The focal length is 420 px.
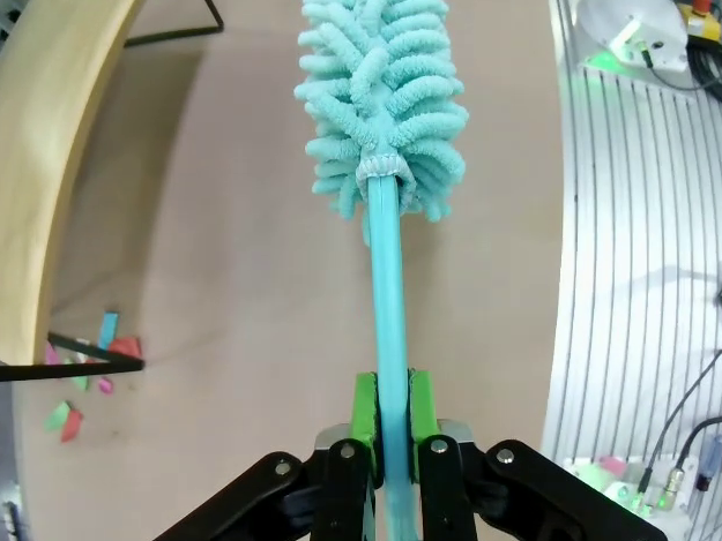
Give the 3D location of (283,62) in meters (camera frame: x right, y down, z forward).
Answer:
(-0.087, -0.231, 0.424)

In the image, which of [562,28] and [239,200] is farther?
[562,28]

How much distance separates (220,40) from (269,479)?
1.640 feet

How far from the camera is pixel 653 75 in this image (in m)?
0.527

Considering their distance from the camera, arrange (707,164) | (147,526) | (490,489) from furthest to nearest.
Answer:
(707,164) > (147,526) > (490,489)

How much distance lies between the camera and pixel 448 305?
37.1cm

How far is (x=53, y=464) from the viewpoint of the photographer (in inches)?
14.67

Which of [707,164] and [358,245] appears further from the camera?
[707,164]

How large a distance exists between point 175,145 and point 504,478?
0.448 m

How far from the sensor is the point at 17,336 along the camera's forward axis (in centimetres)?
23.0

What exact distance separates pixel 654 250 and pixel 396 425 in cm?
55.8

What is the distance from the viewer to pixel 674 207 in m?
0.507

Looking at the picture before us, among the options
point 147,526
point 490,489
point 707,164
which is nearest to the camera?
point 490,489

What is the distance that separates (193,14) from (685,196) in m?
0.760

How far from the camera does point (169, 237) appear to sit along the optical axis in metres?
0.401

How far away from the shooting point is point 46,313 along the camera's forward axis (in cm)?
24.2

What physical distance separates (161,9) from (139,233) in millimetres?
332

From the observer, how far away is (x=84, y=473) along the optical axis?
369 millimetres

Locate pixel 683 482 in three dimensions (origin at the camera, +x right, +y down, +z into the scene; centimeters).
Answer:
(47.3, 31.1, 42.6)

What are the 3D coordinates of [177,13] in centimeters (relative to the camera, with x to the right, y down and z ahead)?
(-24.9, -34.8, 45.4)

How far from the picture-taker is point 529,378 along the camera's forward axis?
0.355 meters

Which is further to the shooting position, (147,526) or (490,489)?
(147,526)

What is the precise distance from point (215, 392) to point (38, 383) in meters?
0.255
